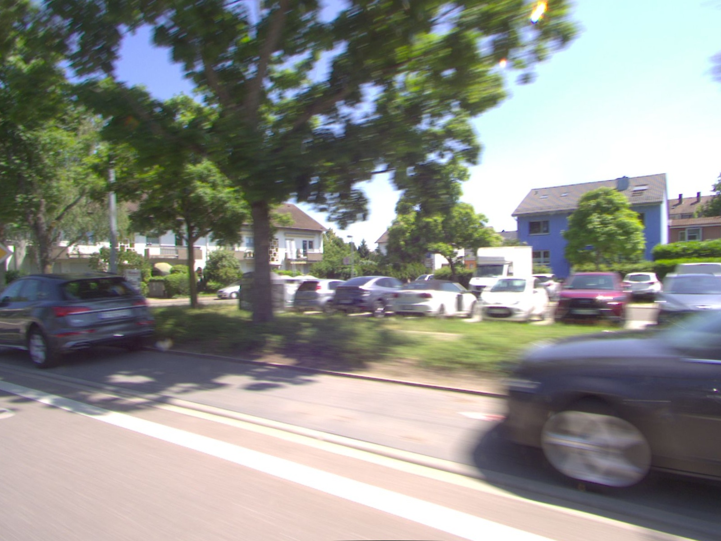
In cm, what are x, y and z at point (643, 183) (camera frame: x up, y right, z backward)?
(778, 2637, -3985)

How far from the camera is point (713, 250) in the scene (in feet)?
92.4

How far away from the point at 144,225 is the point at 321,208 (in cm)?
1668

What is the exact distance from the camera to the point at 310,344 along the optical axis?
25.8 feet

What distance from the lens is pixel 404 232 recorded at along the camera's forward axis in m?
31.2

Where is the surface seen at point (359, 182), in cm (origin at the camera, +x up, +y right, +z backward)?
(268, -1, -1415)

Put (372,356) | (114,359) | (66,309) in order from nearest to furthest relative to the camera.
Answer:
(372,356), (66,309), (114,359)

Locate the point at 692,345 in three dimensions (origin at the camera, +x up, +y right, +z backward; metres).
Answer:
(-0.51, 2.36, -3.00)

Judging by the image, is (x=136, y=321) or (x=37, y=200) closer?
(x=136, y=321)

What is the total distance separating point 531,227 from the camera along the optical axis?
149 feet

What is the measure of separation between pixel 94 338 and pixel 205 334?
2154 mm

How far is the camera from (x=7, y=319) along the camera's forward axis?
29.2ft

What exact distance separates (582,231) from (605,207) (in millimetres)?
1993

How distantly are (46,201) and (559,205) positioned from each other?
39.2 metres

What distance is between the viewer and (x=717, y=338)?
9.73ft

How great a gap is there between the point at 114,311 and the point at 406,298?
851 centimetres

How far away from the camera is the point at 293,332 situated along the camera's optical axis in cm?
857

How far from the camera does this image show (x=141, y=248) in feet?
131

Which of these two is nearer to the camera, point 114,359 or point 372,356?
point 372,356

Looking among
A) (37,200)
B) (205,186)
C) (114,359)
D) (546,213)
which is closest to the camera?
(114,359)

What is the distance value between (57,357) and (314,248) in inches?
1823

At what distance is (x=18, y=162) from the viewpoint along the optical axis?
49.2ft

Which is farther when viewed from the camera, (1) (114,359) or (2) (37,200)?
(2) (37,200)
